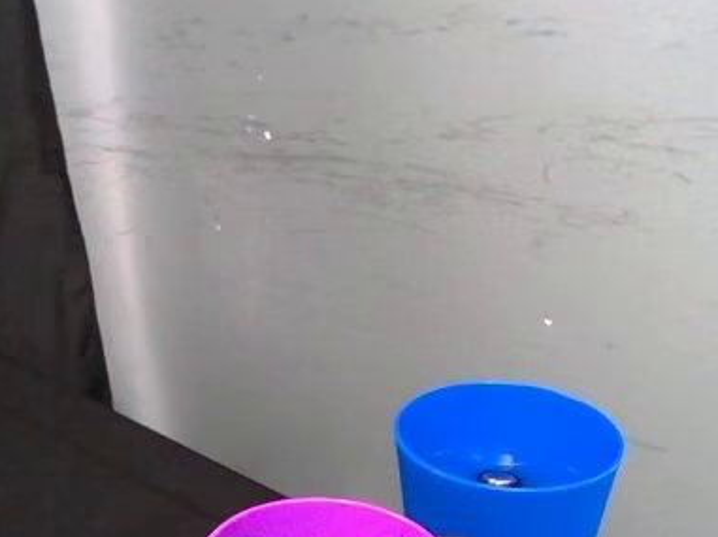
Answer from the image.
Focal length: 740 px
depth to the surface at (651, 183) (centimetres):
59
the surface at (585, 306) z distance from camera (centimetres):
64
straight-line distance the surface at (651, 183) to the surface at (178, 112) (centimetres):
52
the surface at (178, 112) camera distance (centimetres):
86
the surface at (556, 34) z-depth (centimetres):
60
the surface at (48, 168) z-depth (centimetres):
87
